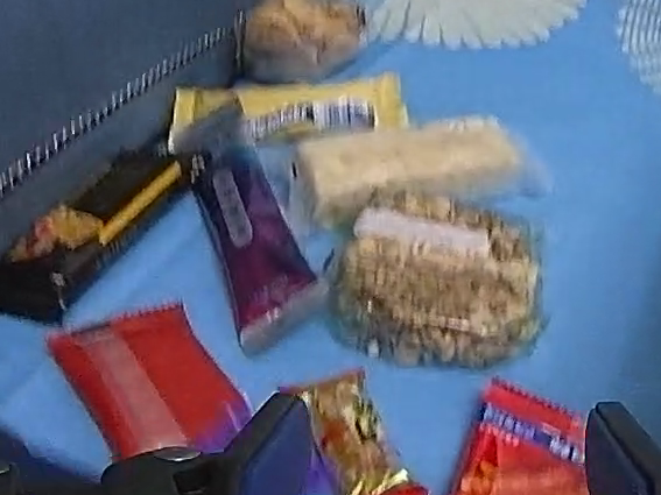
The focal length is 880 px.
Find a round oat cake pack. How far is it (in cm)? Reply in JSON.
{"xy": [441, 289], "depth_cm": 34.0}
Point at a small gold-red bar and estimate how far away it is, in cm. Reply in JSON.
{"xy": [359, 446], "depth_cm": 28.4}
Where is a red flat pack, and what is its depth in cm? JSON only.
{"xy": [143, 394], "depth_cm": 28.2}
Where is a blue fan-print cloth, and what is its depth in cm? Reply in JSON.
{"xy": [642, 132], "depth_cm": 51.6}
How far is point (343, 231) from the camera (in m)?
0.387
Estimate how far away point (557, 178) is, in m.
0.461
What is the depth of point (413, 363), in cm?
33.5
